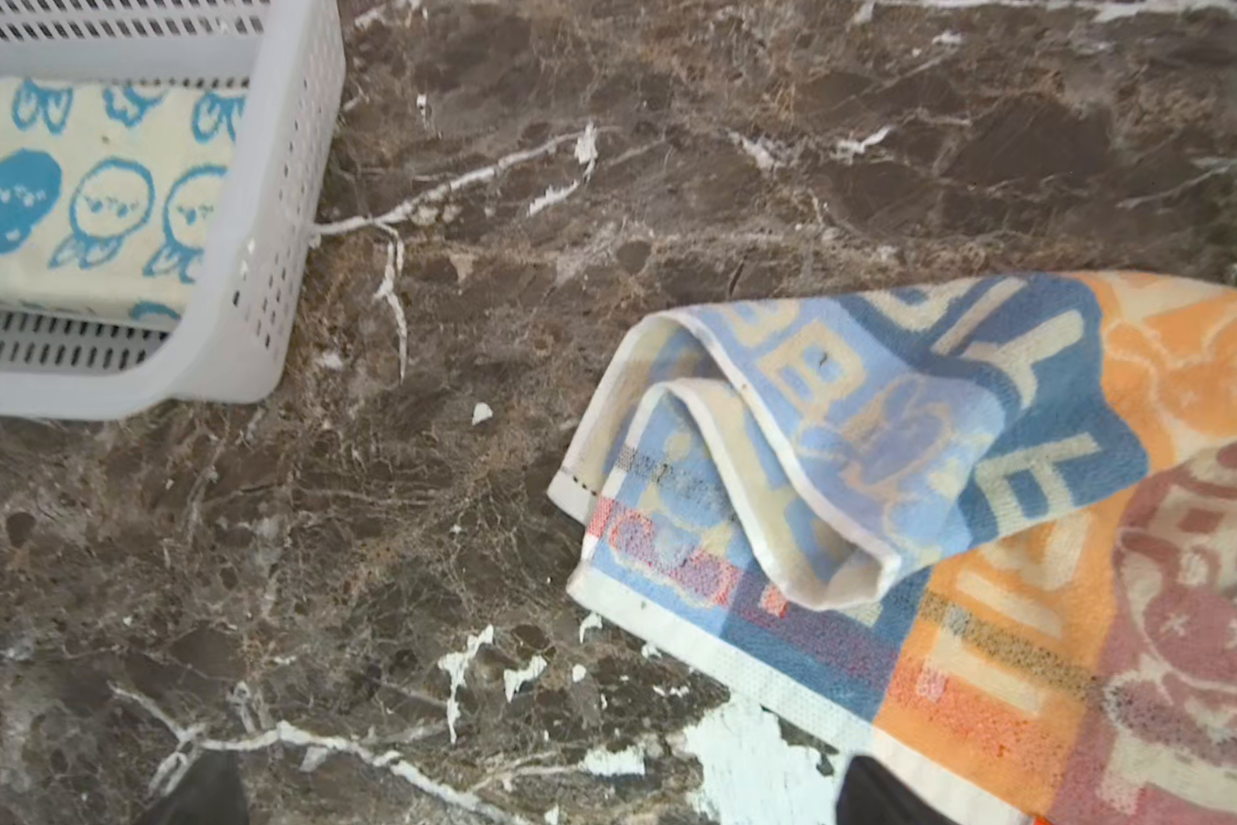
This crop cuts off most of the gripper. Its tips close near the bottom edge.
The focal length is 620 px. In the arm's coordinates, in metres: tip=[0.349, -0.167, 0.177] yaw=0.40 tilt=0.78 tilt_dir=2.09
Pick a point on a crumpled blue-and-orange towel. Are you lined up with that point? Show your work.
Crumpled blue-and-orange towel: pixel (1011, 557)
Going straight down, the gripper lands at: (575, 704)
Offset right in the picture ≈ 0.170 m
Offset up in the picture ≈ 0.050 m
Picture right, in the arm's axes = (cos(yaw), sin(yaw)) = (cos(0.40), sin(0.40)) = (0.921, 0.389)
Picture up, in the arm's axes = (-sin(yaw), cos(yaw)) = (-0.389, 0.921)
Move = offset right × picture right + offset up × picture up = 0.170 × (0.921, 0.389) + 0.050 × (-0.389, 0.921) = (0.137, 0.112) m
Goal = tip + move = (0.349, -0.167) + (0.137, 0.112) = (0.486, -0.055) m
Distance to move = √(0.137² + 0.112²) = 0.177 m
Lined up (within 0.02 m)? 0.177 ≥ 0.02, so no
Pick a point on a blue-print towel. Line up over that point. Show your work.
Blue-print towel: pixel (61, 196)
Going straight down, the gripper lands at: (575, 704)
Offset right in the picture ≈ -0.262 m
Offset up in the picture ≈ 0.235 m
Picture right, in the arm's axes = (cos(yaw), sin(yaw)) = (cos(0.40), sin(0.40)) = (0.921, 0.389)
Picture up, in the arm's axes = (-sin(yaw), cos(yaw)) = (-0.389, 0.921)
Move = offset right × picture right + offset up × picture up = -0.262 × (0.921, 0.389) + 0.235 × (-0.389, 0.921) = (-0.333, 0.115) m
Goal = tip + move = (0.349, -0.167) + (-0.333, 0.115) = (0.016, -0.052) m
Distance to move = √((-0.333)² + 0.115²) = 0.352 m
Lined up to begin with (within 0.02 m)? 0.352 ≥ 0.02, so no
